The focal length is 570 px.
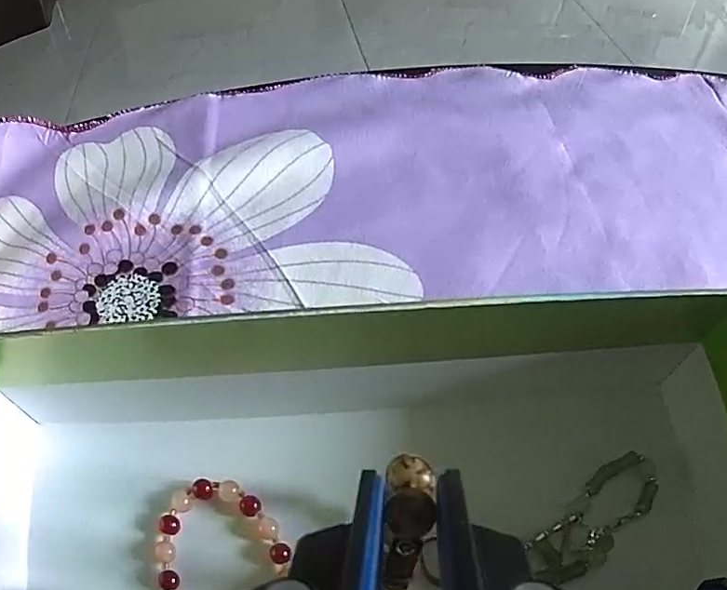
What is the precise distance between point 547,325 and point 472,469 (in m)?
0.067

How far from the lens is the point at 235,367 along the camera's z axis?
0.181 m

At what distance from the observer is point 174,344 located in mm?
165

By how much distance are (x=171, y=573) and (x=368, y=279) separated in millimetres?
150

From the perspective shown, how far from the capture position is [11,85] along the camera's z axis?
1121 mm

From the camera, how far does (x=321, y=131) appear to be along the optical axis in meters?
0.310

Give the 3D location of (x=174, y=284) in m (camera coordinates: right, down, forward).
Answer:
(-0.088, -0.006, 0.256)

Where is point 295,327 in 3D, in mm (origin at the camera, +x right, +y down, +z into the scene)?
(-19, 9, 163)

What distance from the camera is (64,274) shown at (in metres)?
0.257

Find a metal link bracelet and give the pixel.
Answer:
(603,505)

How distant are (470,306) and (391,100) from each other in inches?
8.15

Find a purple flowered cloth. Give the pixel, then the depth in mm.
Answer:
(501,198), 286 mm

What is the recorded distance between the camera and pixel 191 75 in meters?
1.095

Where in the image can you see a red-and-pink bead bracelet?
[212,543]

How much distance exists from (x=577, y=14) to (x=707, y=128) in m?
1.181

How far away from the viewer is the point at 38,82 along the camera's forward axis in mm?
1117

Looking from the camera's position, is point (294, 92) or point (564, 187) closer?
point (564, 187)

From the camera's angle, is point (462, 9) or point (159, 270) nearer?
point (159, 270)

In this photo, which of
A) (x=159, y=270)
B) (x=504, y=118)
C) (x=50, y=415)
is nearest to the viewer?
(x=50, y=415)

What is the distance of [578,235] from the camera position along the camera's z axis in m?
0.274
